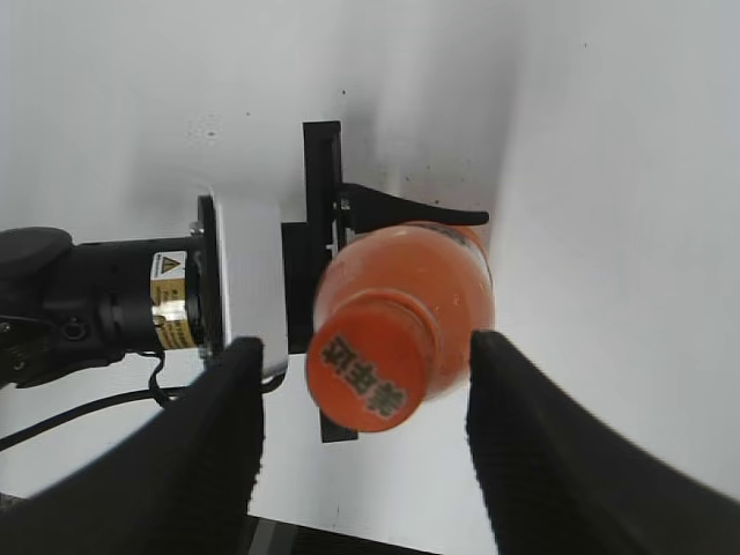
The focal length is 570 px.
### From this vantage point, how far off is the label at x=168, y=265?
[A] 0.25 meters
[B] 0.39 meters
[A]

### Let's figure out how wide the orange cap at x=374, y=352 is. No need to be exact.
0.03 meters

### Please determine how far apart the orange cap at x=374, y=352 and the label at x=168, y=265 are.
[A] 0.11 meters
[B] 0.16 meters
[C] 0.23 meters
[B]

